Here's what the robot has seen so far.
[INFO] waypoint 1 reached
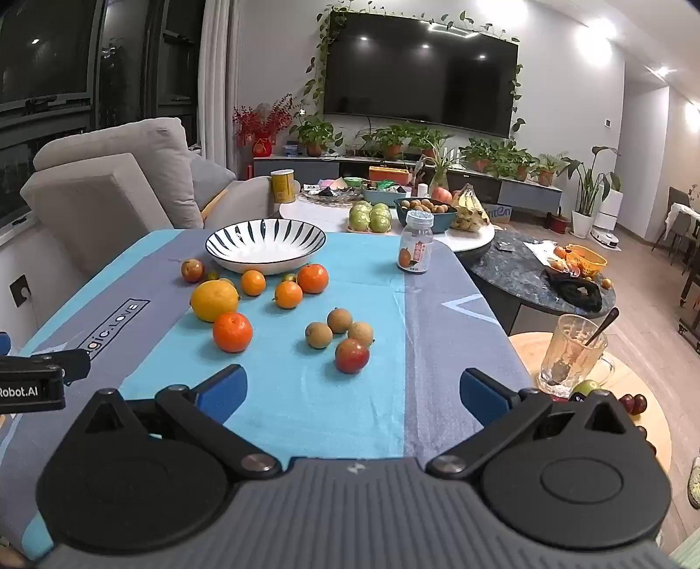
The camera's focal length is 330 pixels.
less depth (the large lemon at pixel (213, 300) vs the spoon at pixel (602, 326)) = The large lemon.
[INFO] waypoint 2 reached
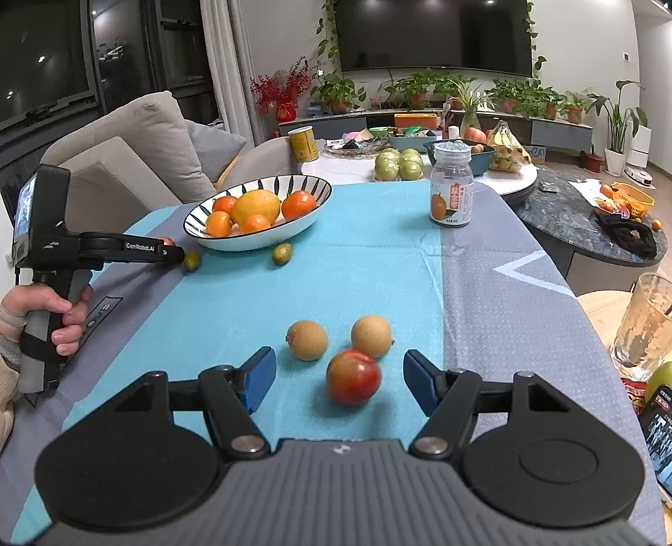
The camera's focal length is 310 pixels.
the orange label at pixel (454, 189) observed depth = 301 millimeters.
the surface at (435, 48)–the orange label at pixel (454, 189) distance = 2483 millimeters.
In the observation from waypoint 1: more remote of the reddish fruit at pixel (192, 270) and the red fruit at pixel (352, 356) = The reddish fruit.
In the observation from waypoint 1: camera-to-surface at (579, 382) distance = 384 millimeters.
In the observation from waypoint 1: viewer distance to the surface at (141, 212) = 617 millimeters.
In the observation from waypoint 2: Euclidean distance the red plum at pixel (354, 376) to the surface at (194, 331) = 149 millimeters.
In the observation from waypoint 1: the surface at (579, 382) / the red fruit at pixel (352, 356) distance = 361 millimeters.
